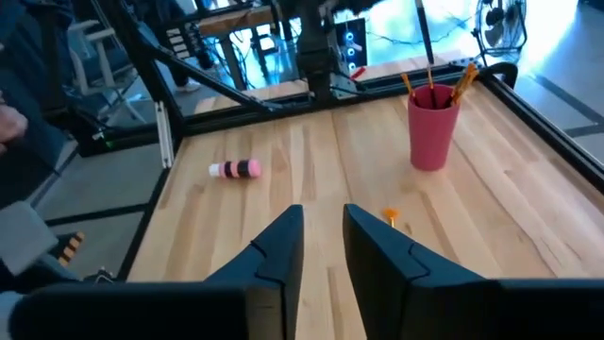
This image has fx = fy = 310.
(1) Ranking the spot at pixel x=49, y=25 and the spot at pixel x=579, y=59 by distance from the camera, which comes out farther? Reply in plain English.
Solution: Of the spot at pixel x=49, y=25 and the spot at pixel x=579, y=59, the one with the larger depth is the spot at pixel x=579, y=59.
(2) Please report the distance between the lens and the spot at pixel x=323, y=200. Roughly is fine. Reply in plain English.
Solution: The camera sees the spot at pixel x=323, y=200 at a depth of 53 cm.
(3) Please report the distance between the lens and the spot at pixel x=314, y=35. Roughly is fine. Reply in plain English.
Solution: The distance from the camera to the spot at pixel x=314, y=35 is 63 cm.
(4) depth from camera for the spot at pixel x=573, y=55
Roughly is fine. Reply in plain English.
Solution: From where the picture was taken, the spot at pixel x=573, y=55 is about 227 cm away.
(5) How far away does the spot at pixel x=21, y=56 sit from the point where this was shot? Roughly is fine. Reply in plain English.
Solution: The spot at pixel x=21, y=56 appears at a camera distance of 236 cm.
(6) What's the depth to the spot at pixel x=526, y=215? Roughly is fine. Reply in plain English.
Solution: The picture puts the spot at pixel x=526, y=215 at a depth of 43 cm.
